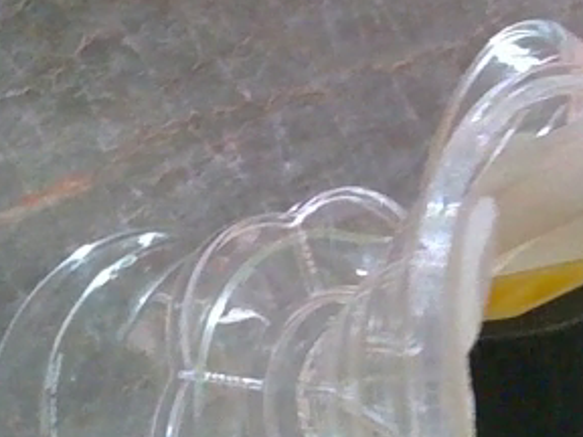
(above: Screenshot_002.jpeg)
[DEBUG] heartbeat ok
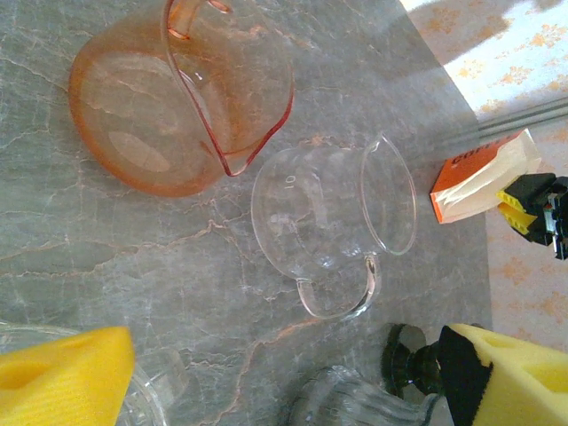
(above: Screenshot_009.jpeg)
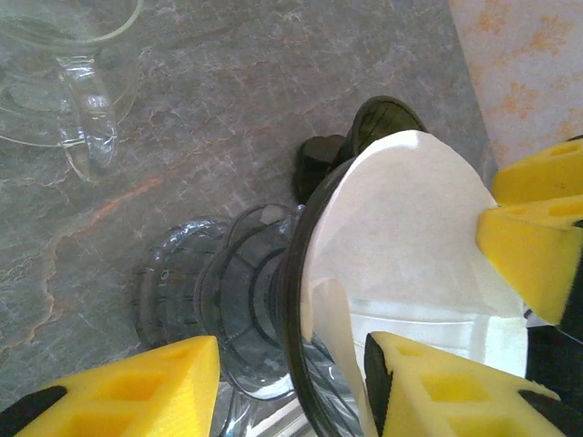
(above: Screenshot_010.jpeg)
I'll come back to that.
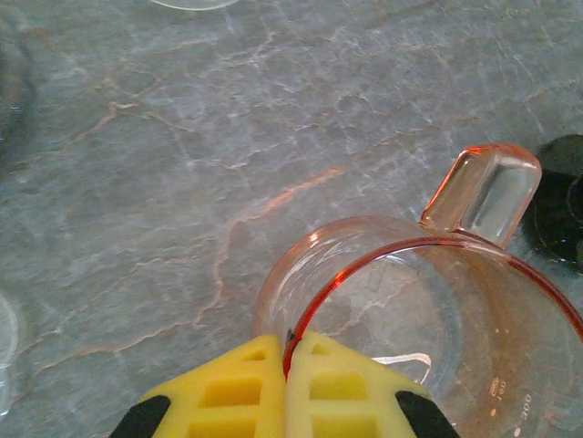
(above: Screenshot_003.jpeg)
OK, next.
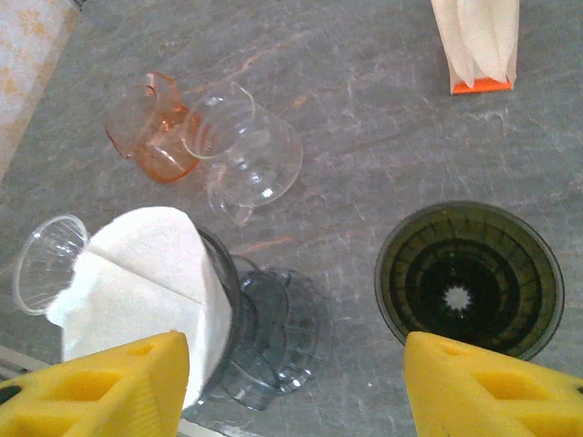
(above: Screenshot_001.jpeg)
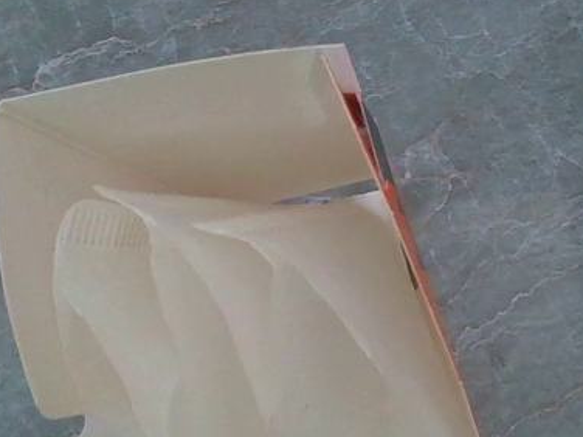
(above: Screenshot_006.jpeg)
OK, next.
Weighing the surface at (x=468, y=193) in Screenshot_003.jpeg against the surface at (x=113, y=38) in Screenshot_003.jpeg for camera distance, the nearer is the surface at (x=468, y=193) in Screenshot_003.jpeg.
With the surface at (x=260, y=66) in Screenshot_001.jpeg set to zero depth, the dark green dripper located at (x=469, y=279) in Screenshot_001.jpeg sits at -18.7 cm.
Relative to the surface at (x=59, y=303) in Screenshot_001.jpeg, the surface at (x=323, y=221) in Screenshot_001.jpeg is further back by 17.3 cm.
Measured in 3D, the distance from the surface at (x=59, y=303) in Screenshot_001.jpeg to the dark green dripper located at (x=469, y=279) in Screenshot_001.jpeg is 27.8 cm.
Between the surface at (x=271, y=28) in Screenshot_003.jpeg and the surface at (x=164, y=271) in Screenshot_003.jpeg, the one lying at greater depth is the surface at (x=271, y=28) in Screenshot_003.jpeg.
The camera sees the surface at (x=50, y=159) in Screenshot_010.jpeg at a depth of 21.4 cm.
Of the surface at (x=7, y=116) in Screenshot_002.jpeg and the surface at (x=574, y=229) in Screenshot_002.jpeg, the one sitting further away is the surface at (x=7, y=116) in Screenshot_002.jpeg.
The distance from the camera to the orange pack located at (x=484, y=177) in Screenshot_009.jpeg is 49.1 cm.
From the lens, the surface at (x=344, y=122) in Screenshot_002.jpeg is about 33.3 cm away.
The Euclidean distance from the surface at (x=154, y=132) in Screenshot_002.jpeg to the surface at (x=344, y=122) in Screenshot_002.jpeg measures 8.9 cm.
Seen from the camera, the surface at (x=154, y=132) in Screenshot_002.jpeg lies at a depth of 27.9 cm.
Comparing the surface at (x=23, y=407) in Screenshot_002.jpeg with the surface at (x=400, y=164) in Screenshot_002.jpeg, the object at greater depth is the surface at (x=400, y=164) in Screenshot_002.jpeg.
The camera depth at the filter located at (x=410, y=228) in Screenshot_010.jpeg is 13.8 cm.
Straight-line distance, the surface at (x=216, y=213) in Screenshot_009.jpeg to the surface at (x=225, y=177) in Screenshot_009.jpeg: 3.0 cm.
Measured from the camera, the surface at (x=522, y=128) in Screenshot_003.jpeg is 25.5 cm away.
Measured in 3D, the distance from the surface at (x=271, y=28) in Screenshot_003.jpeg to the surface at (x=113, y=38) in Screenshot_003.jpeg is 9.6 cm.
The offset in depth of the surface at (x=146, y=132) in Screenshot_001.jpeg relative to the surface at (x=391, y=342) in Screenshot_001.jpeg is 10.0 cm.
